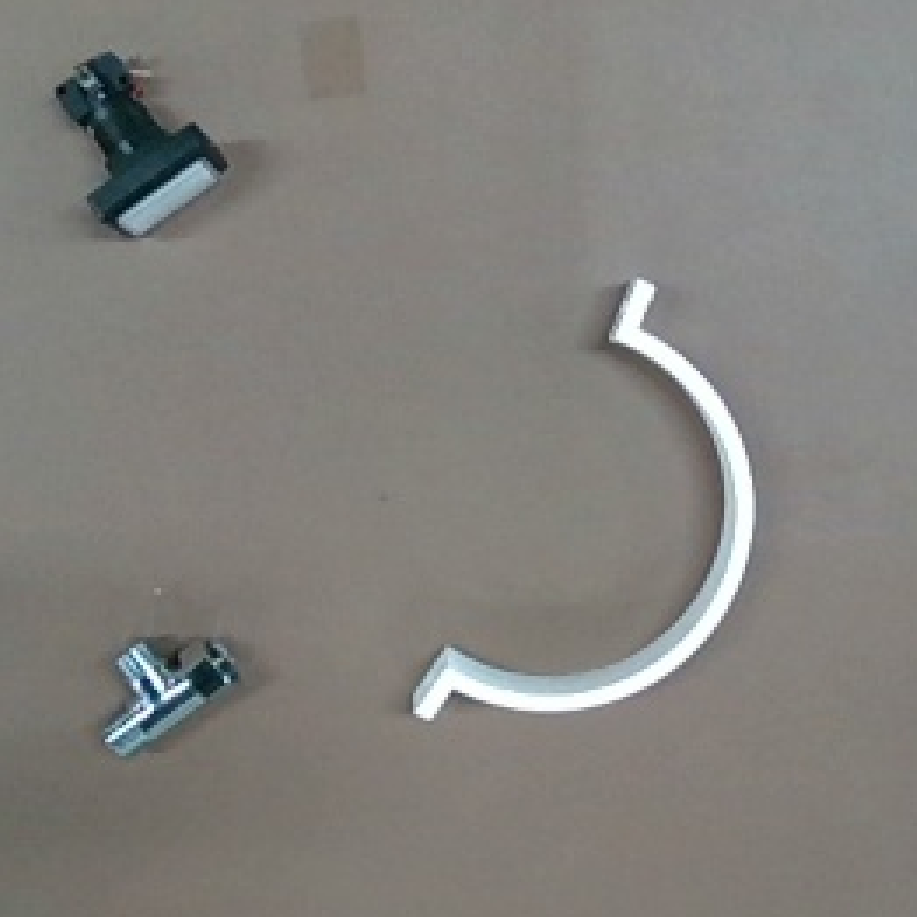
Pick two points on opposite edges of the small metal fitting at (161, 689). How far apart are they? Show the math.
Physical size ≈ 3.7 cm
Opposite edges: (130, 646), (183, 720)
Size in the image = √((183 - 130)² + (720 - 646)²) = 91 px
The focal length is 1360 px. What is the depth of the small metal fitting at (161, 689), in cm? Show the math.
Depth = focal length × physical size / size in the image = 1360 × 3.7 / 91 = 55.3 cm
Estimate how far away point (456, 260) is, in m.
0.540
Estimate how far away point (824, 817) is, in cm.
57.6
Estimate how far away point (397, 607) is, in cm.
55.8
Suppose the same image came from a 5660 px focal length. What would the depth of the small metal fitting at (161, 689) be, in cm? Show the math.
Depth = focal length × physical size / size in the image = 5660 × 3.7 / 91 = 230.1 cm
